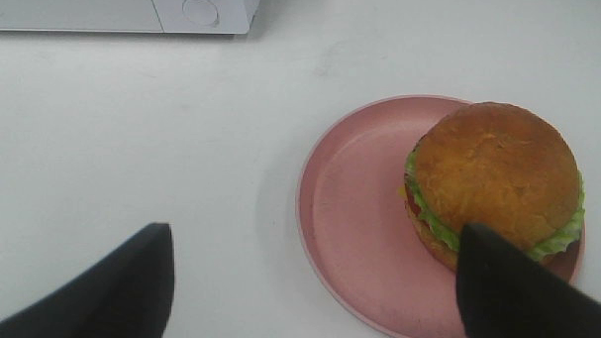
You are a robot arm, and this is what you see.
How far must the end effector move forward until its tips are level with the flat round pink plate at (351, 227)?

23.8 cm

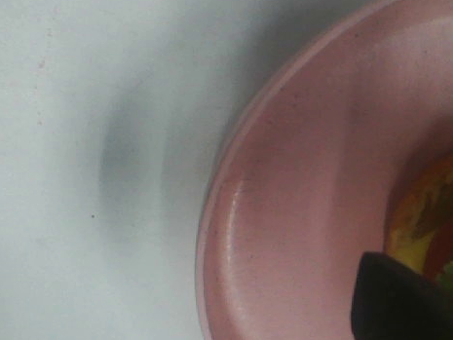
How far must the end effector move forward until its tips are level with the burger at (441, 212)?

5.1 cm

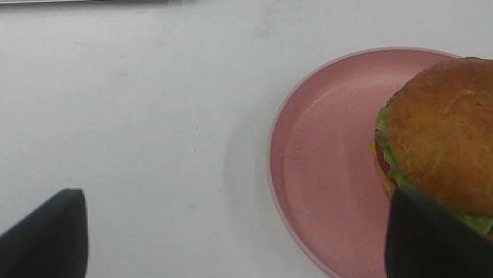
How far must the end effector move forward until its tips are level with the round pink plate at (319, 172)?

24.6 cm

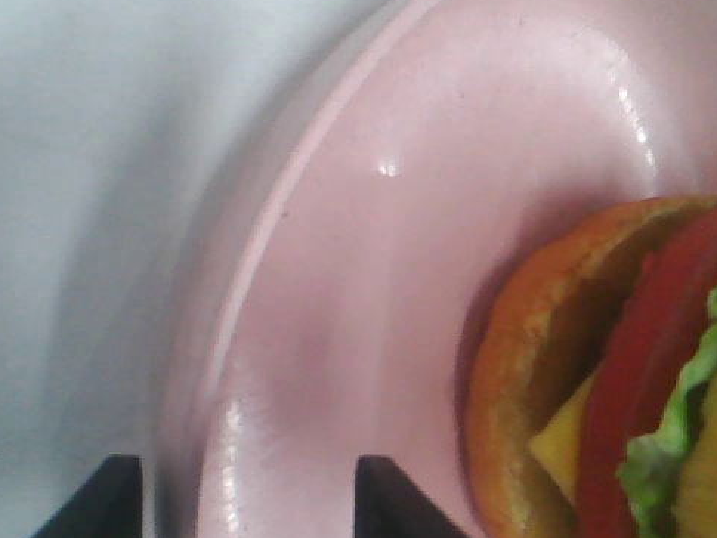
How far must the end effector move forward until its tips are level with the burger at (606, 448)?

2.3 cm

